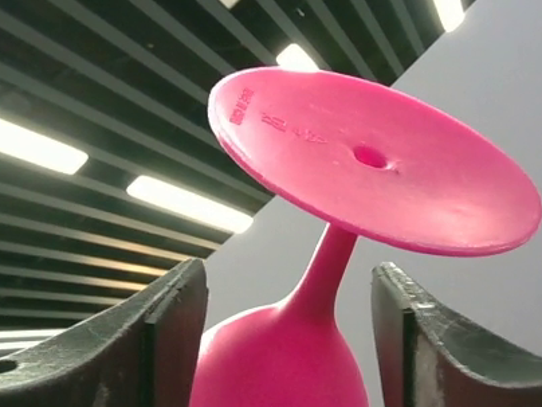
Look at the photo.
### Camera-to-spot at pixel (479, 14) range? Use cm.
63 centimetres

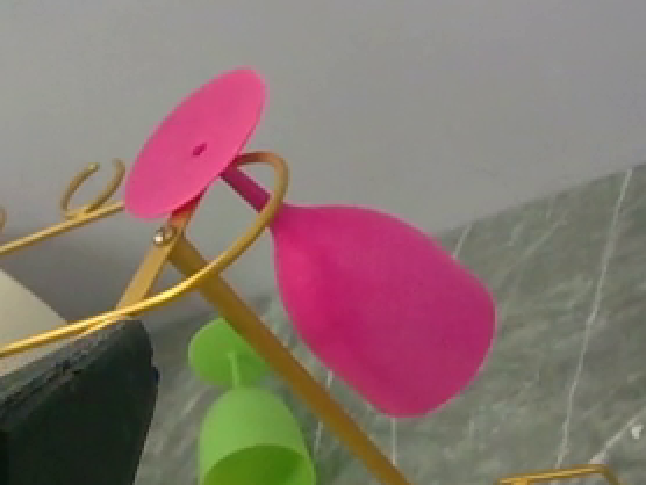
### Camera-to-spot at pixel (242, 395) range? Use cm.
71 centimetres

